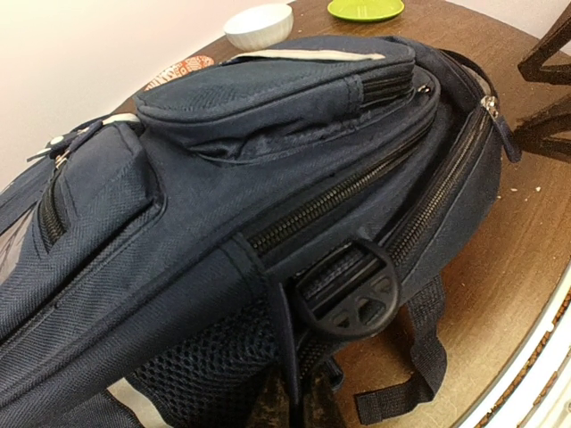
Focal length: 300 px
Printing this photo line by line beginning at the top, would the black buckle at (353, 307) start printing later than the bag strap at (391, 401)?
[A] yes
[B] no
[B]
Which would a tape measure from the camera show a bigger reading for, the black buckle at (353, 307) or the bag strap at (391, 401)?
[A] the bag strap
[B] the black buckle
[A]
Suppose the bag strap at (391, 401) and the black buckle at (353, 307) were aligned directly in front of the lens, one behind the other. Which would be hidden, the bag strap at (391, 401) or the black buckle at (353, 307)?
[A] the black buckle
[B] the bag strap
[B]
